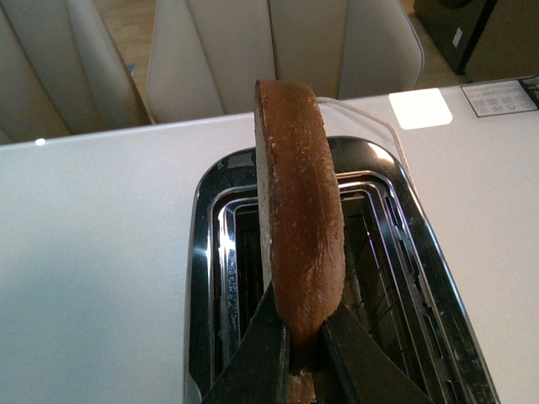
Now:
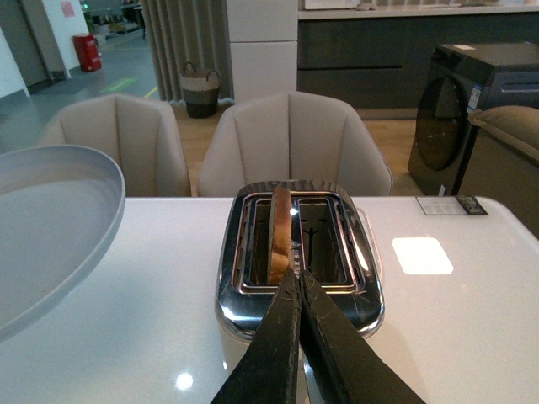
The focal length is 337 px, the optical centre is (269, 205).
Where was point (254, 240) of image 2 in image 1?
[242, 321]
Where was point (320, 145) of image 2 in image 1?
[316, 12]
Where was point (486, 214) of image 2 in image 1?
out of view
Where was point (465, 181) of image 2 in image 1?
[491, 22]
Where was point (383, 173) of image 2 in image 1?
[411, 50]
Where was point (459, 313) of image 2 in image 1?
[537, 281]
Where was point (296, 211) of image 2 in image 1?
hidden
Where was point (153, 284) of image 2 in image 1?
[113, 286]
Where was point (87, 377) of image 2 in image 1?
out of view
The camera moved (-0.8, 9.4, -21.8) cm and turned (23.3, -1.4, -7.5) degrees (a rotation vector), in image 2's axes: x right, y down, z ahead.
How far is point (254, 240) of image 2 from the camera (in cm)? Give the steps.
In image 1: (242, 321)
Lens distortion: small
Without the rotation = (242, 321) rotated by (-23.3, 1.4, 7.5) degrees = (214, 504)
Disparity in y = 504 - 240 = 264 px
Pixels from centre = 504 - 205 = 299 px
Depth = (focal length * move down - pixels from centre * move ahead) / disparity = (337 * 9.4 - 299 * (-21.8)) / 264 = (3167.8 - (-6518.2)) / 264 = 9686 / 264 = 36.7 cm
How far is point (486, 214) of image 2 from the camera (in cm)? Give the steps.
In image 1: out of view, so can't triangulate
Depth ~ 71.8 cm
